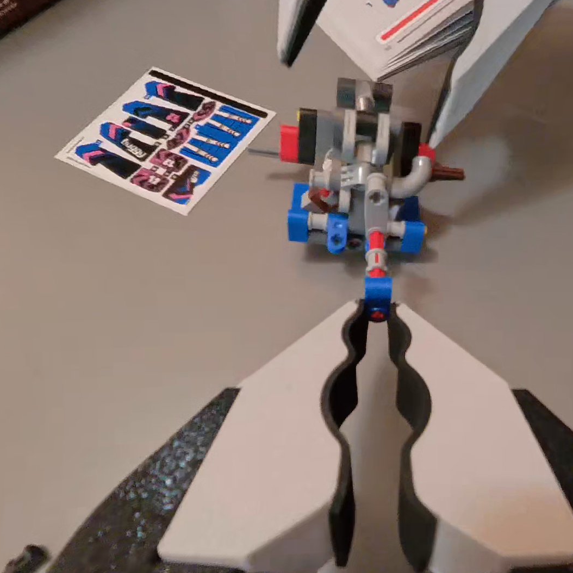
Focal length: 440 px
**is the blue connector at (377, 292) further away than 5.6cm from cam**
yes

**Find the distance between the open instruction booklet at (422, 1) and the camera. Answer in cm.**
27.1

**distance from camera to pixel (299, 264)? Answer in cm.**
20.6

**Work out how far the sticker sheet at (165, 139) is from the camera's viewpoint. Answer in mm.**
266

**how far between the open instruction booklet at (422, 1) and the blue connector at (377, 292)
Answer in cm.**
22.5

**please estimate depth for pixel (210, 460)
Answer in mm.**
80

